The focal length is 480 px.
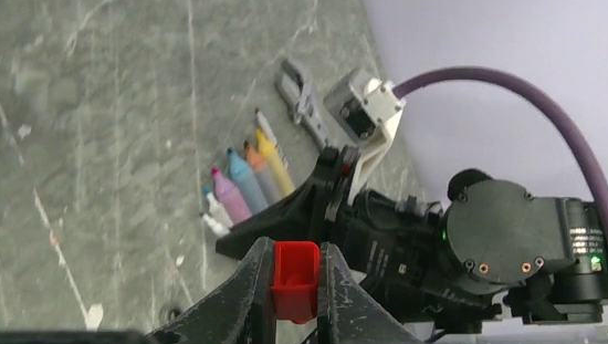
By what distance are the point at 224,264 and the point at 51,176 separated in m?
0.160

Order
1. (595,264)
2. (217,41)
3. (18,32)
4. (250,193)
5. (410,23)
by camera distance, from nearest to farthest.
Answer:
1. (595,264)
2. (18,32)
3. (250,193)
4. (217,41)
5. (410,23)

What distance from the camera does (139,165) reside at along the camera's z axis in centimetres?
36.8

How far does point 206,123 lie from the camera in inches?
17.04

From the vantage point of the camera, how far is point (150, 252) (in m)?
0.358

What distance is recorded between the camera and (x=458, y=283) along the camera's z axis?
0.270 m

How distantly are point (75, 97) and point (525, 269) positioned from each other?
1.013ft

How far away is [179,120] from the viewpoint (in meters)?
0.410

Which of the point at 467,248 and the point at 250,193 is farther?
the point at 250,193

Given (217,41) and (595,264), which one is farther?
(217,41)

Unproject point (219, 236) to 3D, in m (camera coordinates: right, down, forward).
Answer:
(-0.073, 0.056, 0.414)

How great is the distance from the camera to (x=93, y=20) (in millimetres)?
364

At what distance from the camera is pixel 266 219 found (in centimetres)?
35.1

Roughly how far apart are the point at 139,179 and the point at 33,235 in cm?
8.8

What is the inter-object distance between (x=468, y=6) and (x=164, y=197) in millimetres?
594

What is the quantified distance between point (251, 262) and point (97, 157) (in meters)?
0.260

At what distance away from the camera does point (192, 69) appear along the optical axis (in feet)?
1.426

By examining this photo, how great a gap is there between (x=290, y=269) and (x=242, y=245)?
0.803 feet

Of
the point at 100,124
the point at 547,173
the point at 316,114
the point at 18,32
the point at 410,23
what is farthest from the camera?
the point at 410,23

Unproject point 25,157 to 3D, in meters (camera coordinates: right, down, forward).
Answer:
(-0.173, -0.009, 0.302)

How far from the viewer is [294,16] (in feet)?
1.962

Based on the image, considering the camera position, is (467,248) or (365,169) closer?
(467,248)

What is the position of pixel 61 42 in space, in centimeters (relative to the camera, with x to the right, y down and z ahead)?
(-16.8, -8.9, 33.9)
